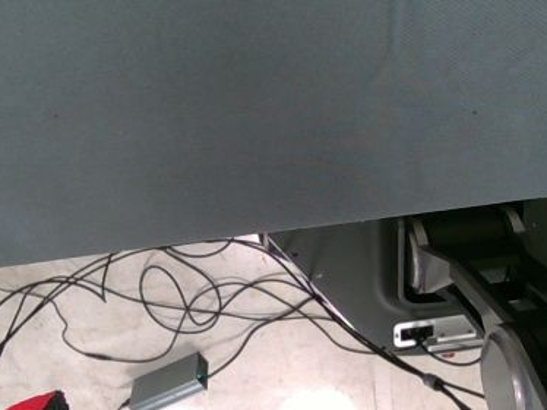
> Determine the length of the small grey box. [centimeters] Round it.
About 22 cm.
